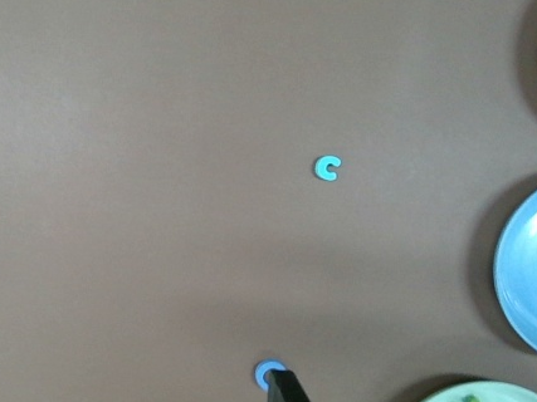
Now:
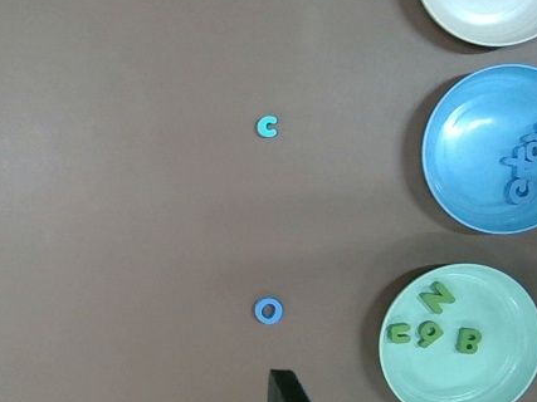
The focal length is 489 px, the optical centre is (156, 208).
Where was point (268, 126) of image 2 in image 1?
[329, 167]
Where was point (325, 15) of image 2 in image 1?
[428, 58]
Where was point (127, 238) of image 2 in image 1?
[134, 250]
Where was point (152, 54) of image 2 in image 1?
[219, 50]
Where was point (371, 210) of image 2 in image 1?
[419, 293]
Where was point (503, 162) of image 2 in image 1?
out of view
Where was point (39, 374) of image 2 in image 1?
out of view
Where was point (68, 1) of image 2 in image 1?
out of view
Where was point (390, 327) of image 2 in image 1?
out of view
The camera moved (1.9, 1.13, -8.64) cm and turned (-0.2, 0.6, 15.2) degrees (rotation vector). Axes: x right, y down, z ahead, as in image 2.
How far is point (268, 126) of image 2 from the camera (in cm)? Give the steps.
Same point in image 1: (329, 167)
Lens distortion: small
With the camera's turn undone = (329, 167) rotated by (0.2, -0.6, -15.2) degrees = (306, 122)
Disparity in x = 306 − 268 = 38 px
Pixels from centre = 306 − 156 = 150 px
Depth = (focal length × move right − pixels from centre × move ahead) / disparity = (489 × 1.9 − 150 × (-8.64)) / 38 = (929.1 − (-1296)) / 38 = 2225.1 / 38 = 58.6 cm
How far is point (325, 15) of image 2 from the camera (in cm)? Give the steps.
Same point in image 1: (428, 58)
Lens distortion: small
With the camera's turn undone = (428, 58) rotated by (0.2, -0.6, -15.2) degrees = (373, -8)
Disparity in x = 373 − 325 = 48 px
Pixels from centre = 373 − 156 = 217 px
Depth = (focal length × move right − pixels from centre × move ahead) / disparity = (489 × 1.9 − 217 × (-8.64)) / 48 = (929.1 − (-1874.88)) / 48 = 2803.98 / 48 = 58.4 cm
